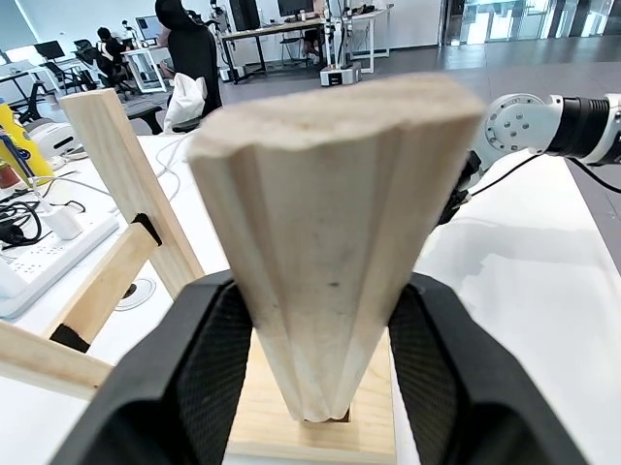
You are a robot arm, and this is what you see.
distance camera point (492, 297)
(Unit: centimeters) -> 31.1
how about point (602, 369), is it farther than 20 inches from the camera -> Nope
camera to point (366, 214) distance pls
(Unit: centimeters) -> 5.5
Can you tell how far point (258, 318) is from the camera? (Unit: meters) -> 0.085
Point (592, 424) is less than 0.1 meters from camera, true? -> Nope
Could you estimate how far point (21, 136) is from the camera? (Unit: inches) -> 27.9
